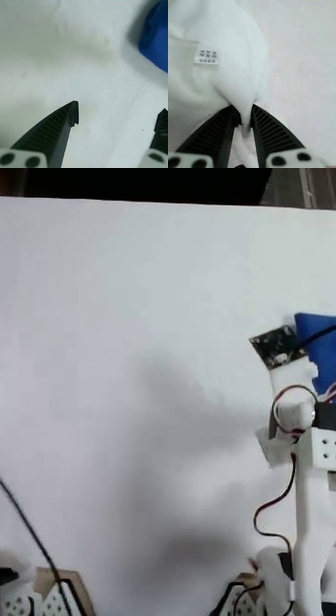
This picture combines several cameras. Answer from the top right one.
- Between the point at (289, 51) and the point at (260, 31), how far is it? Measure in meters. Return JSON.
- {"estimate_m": 0.045}
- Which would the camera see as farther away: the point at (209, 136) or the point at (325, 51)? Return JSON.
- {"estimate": "point at (325, 51)"}
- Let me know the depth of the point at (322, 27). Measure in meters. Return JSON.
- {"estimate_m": 0.191}
